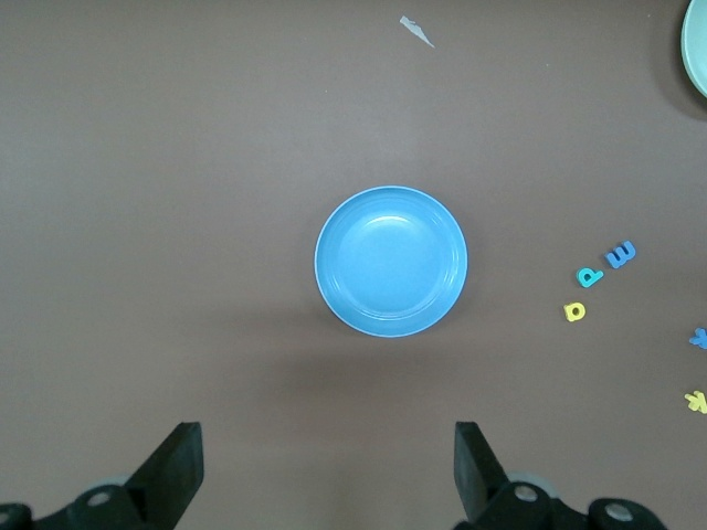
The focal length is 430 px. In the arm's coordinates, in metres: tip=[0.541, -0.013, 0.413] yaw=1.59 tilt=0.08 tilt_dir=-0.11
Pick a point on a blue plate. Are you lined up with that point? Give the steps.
Blue plate: pixel (392, 261)
Where the gripper would land: (352, 266)
Gap right in the picture ≈ 0.054 m
Gap up in the picture ≈ 0.006 m
Picture right, in the arm's axes = (cos(yaw), sin(yaw)) = (cos(1.59), sin(1.59)) = (-0.019, 1.000)
Picture up, in the arm's axes = (-sin(yaw), cos(yaw)) = (-1.000, -0.019)
Move = gap right · picture right + gap up · picture up = 0.054 · (-0.019, 1.000) + 0.006 · (-1.000, -0.019) = (-0.007, 0.054) m
Target = tip + move = (0.541, -0.013) + (-0.007, 0.054) = (0.534, 0.041) m
Length of the move = √((-0.007)² + 0.054²) = 0.054 m
Lined up (within 0.02 m)? 0.054 ≥ 0.02, so no
